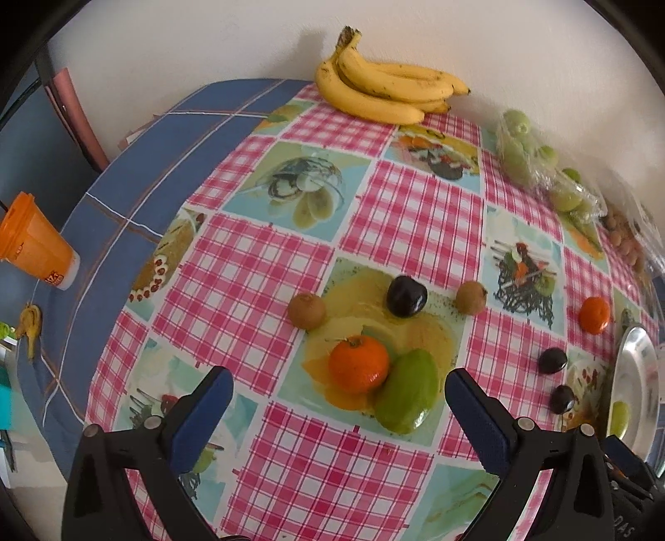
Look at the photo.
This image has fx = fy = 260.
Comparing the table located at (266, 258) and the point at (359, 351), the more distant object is the table located at (266, 258).
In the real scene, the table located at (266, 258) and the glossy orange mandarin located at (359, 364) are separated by 114mm, point to point.
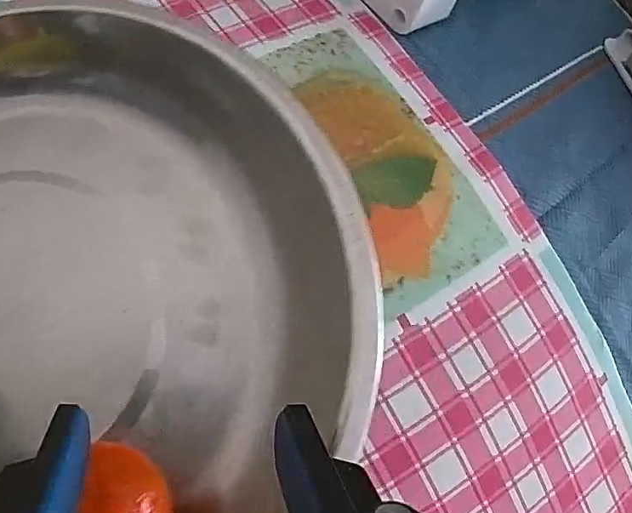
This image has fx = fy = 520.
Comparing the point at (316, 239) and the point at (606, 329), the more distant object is the point at (606, 329).
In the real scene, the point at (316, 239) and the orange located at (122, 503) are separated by 92mm, point to point.
